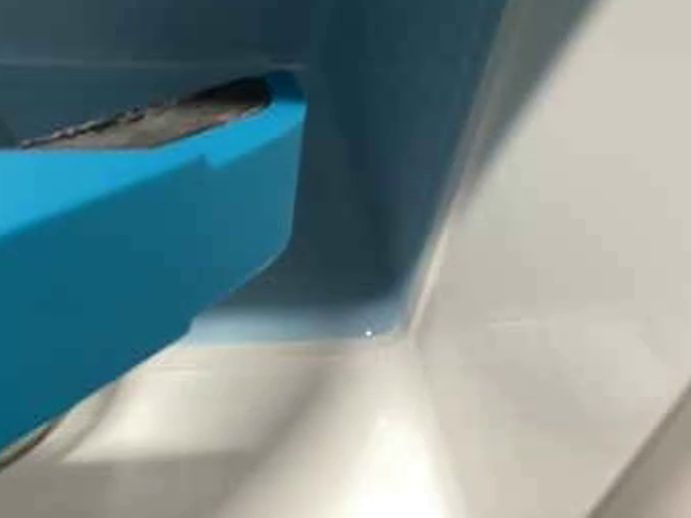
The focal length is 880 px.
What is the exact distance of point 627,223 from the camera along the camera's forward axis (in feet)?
0.468

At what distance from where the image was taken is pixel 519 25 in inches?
6.77

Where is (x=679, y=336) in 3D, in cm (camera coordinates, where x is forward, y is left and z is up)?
(13.1, -4.8, -1.1)

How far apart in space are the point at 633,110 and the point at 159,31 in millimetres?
209

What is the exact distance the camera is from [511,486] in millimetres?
187

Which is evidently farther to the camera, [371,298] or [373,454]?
[371,298]

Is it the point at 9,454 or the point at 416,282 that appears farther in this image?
the point at 416,282

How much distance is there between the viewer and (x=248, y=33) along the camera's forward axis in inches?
12.35

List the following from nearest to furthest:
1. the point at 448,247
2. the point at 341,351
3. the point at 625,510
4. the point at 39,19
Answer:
the point at 625,510
the point at 448,247
the point at 341,351
the point at 39,19

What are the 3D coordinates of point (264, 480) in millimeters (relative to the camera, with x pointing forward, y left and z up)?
(215, 20, -53)

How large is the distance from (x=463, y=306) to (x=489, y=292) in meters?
0.016

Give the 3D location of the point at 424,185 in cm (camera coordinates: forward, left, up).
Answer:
(22.5, -2.0, 1.9)

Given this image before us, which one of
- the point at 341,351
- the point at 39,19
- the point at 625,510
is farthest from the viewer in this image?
the point at 39,19

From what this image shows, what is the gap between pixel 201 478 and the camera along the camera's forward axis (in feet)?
0.697

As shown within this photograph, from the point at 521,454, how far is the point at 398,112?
103 millimetres

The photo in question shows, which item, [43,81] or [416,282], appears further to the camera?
[43,81]

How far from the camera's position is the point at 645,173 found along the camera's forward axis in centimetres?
13.7

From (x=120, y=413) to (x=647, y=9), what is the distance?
0.153 m

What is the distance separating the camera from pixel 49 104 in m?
0.295

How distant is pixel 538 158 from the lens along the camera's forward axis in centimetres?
16.9

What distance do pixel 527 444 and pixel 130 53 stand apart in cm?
20.4

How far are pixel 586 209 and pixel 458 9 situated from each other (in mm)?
70

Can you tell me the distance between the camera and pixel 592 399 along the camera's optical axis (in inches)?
6.13
